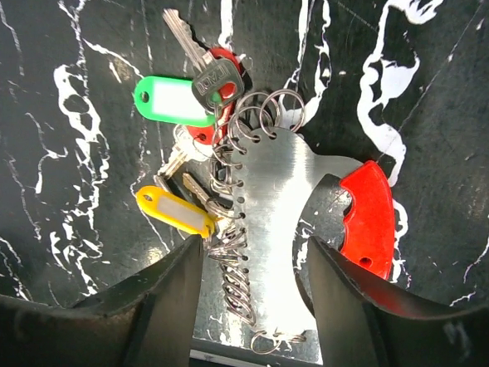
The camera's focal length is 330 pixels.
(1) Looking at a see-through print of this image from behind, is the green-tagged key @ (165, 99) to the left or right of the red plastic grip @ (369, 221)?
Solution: right
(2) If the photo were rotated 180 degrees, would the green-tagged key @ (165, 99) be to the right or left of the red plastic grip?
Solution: right
